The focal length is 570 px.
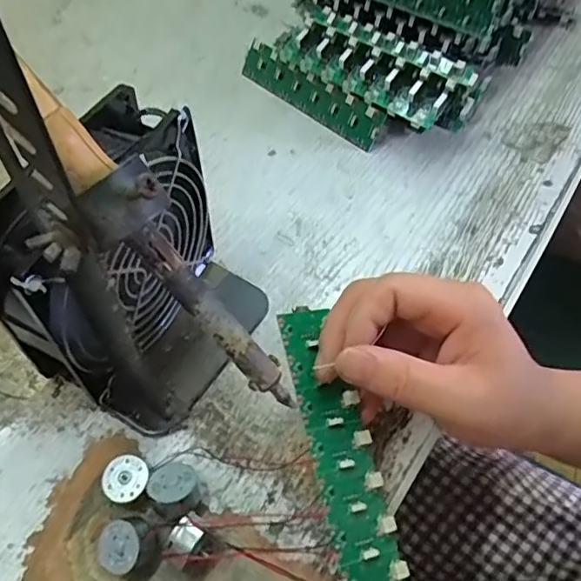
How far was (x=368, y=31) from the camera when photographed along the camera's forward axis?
44.5cm

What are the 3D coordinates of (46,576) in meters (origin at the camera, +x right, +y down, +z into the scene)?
(-0.114, 0.134, 0.269)

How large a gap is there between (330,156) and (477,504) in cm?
27.6

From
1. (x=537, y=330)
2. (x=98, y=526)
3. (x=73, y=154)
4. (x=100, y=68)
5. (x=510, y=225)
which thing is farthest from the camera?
(x=537, y=330)

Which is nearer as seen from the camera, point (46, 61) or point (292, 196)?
point (292, 196)

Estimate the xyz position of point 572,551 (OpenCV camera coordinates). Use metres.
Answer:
(0.199, 0.184, 0.403)

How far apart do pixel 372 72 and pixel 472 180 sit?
0.349 feet

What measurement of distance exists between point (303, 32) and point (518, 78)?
19.7 centimetres

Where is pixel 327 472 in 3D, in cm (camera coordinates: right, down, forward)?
(1.7, 8.3, 26.1)

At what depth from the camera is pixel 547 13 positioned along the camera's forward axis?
56.0 centimetres

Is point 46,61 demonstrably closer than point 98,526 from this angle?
No

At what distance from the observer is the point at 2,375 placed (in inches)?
12.79

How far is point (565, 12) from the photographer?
519 millimetres

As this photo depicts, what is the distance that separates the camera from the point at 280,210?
0.396 m

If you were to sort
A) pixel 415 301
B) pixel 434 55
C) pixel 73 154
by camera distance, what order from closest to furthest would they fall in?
pixel 73 154, pixel 415 301, pixel 434 55

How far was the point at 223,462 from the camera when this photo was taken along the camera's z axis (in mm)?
300

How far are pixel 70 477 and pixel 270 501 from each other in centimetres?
10.3

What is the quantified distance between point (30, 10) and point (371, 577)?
55.3 centimetres

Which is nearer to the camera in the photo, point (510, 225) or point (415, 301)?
point (415, 301)

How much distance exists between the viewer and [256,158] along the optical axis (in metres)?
0.425

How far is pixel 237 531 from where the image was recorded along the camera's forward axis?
0.915 ft

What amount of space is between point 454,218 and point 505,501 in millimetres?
203

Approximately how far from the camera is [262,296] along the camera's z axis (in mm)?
356
